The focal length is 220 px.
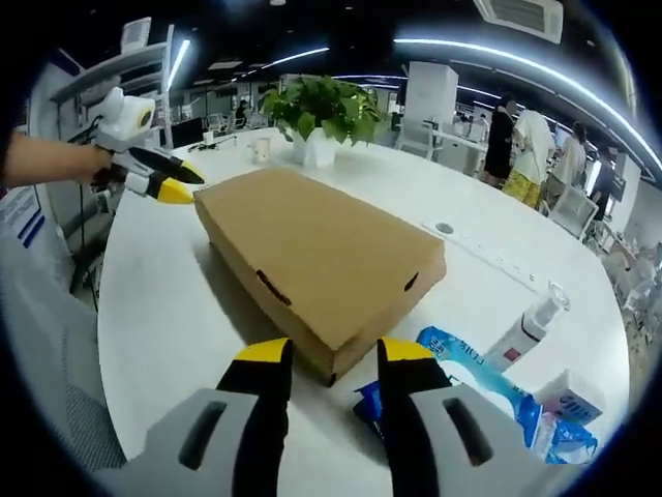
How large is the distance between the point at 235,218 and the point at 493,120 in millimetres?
2661

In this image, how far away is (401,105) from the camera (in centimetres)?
463.6

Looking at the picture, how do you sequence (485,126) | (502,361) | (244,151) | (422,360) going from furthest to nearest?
(485,126) > (244,151) > (502,361) > (422,360)

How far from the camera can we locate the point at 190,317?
0.207 meters

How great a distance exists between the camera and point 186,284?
24.7cm

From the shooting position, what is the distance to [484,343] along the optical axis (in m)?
0.193

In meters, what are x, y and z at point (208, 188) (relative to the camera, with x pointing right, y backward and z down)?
(-0.178, -0.272, -0.081)

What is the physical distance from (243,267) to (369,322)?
0.108 m

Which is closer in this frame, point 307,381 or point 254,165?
point 307,381

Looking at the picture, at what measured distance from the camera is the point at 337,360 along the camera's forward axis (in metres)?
0.113

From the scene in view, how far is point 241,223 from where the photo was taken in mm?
199

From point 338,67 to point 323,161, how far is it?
6410 millimetres

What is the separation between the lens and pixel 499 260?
12.57 inches

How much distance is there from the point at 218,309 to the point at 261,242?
118 millimetres

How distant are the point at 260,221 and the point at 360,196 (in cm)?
32.7

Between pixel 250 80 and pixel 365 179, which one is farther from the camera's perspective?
pixel 250 80

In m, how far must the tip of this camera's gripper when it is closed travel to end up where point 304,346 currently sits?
0.031

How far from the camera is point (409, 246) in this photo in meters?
0.175

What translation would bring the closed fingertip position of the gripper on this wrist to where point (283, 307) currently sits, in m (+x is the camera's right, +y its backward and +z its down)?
(-0.041, -0.003, -0.017)

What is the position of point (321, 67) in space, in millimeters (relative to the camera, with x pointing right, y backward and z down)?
(-312, -4902, -5275)

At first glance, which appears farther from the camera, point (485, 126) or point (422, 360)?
point (485, 126)

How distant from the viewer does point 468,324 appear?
0.713 ft

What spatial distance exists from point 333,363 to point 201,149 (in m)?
1.273

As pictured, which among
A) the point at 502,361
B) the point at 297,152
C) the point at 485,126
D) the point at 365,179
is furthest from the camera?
the point at 485,126

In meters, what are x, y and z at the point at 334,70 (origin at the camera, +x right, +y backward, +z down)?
(0.087, -4.897, -5.110)

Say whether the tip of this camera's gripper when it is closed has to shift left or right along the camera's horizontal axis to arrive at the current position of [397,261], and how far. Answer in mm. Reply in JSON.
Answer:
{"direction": "right", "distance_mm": 39}

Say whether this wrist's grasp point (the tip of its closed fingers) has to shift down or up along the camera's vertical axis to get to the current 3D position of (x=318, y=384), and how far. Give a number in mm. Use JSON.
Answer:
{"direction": "down", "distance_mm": 70}
